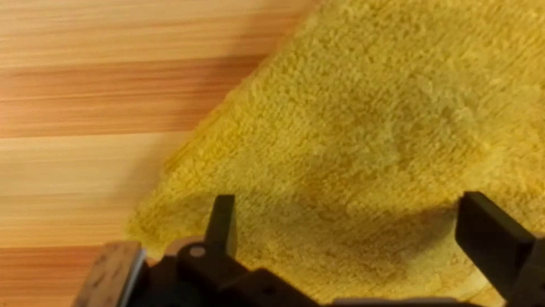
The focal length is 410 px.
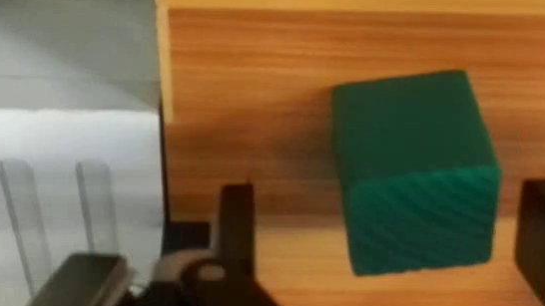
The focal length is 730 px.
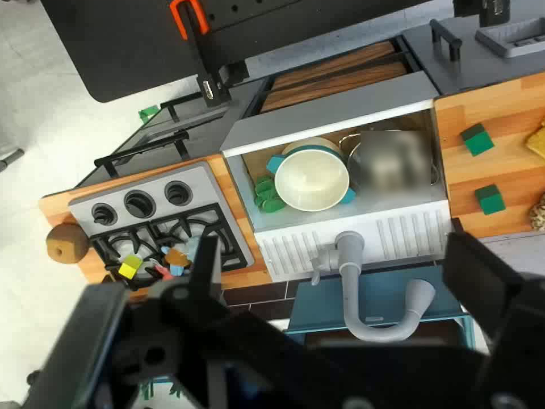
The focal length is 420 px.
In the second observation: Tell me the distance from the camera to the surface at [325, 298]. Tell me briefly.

0.202m.

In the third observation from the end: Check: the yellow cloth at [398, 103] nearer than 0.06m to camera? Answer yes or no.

No

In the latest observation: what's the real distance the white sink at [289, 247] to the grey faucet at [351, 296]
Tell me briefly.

Approximately 0.162m.

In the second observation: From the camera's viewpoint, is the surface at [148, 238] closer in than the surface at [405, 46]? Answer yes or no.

No

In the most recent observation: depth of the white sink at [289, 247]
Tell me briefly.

Roughly 0.744m.

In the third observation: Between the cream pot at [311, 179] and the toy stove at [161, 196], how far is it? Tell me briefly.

About 0.266m apart.

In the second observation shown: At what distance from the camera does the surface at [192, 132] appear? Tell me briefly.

Maybe 0.163m.

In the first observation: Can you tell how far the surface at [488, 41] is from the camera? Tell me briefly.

Maybe 0.142m.

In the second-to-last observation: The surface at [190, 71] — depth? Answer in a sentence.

Its depth is about 0.152m.

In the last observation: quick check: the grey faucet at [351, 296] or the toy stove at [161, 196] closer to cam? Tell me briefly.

The grey faucet, it seems.

